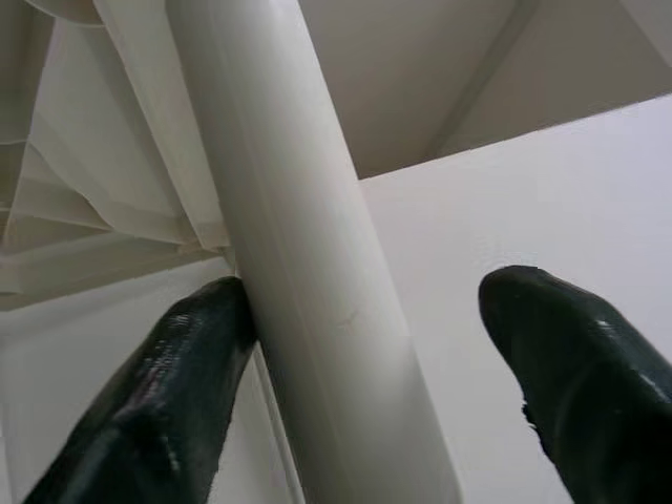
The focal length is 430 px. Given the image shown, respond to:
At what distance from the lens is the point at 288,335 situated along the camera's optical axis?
8.0 cm

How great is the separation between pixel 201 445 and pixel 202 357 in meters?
0.013

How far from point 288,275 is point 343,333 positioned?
0.049ft

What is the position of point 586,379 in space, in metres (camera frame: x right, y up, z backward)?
(0.041, -0.021, -0.068)

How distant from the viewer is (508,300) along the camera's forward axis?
0.081 m

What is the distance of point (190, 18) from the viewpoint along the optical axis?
0.088m

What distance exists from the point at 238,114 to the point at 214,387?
0.050 m

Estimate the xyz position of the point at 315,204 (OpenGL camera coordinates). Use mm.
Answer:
(-4, 8, -81)

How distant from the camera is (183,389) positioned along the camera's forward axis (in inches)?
2.38

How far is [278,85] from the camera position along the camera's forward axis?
82mm

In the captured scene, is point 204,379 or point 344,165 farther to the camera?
point 344,165

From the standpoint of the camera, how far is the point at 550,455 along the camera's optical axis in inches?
2.91

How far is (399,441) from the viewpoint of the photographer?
3.01 inches

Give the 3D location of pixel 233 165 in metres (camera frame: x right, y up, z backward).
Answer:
(-0.020, 0.016, -0.084)

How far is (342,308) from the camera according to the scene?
0.259 ft

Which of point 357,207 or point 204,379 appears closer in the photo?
point 204,379

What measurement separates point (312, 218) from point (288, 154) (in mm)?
13

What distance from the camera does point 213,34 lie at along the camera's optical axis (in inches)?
3.31

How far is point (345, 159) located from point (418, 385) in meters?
0.048

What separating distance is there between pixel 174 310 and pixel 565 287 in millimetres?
69
